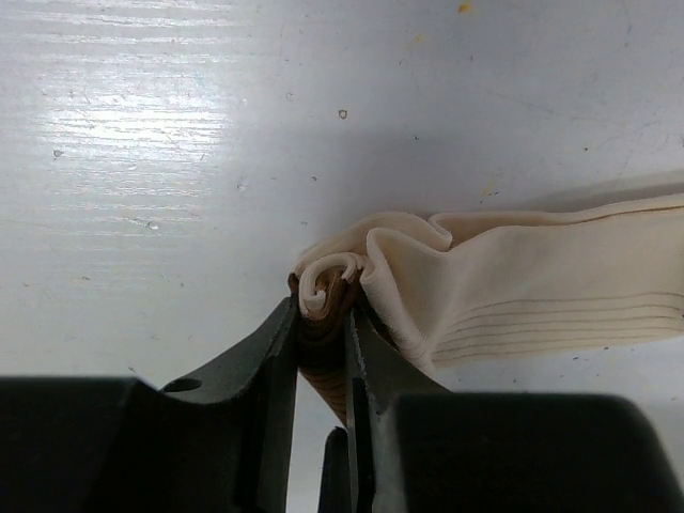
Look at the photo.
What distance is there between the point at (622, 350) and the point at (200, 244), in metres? 0.203m
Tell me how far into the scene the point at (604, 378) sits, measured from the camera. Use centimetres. 21.6cm
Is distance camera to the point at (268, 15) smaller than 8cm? nope
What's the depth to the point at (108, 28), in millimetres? 109mm
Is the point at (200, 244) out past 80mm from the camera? yep
